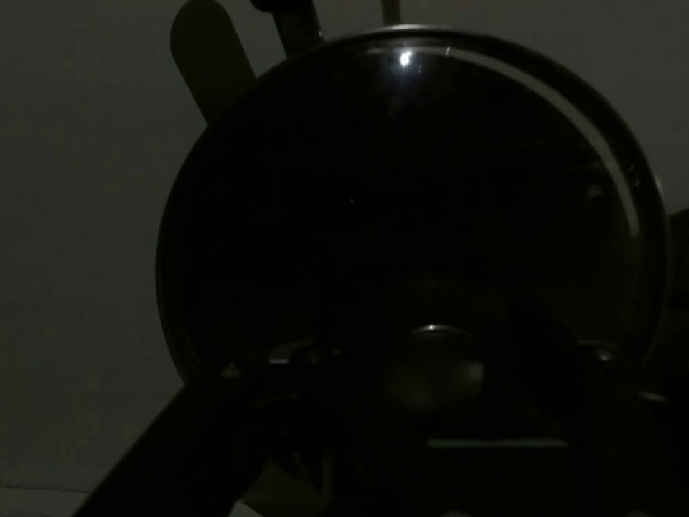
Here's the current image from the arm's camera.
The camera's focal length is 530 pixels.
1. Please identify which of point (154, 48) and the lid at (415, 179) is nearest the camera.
the lid at (415, 179)
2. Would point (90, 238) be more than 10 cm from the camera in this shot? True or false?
true
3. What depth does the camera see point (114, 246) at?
~32.2 cm
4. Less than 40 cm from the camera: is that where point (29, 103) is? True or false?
true
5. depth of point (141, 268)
~32.7 cm
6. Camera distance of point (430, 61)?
~18.4 cm
